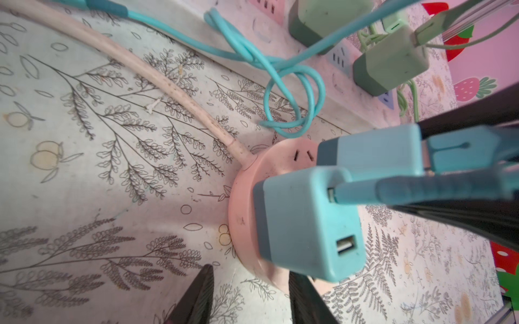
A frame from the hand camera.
To line up with the teal plug at (373, 151), the gripper should sidestep right.
Relative to the teal plug at (373, 151), the round socket at (244, 202) is on the left in the image.
The round socket at (244, 202) is the target; the vertical direction the teal plug at (373, 151) needs to travel in the image is down.
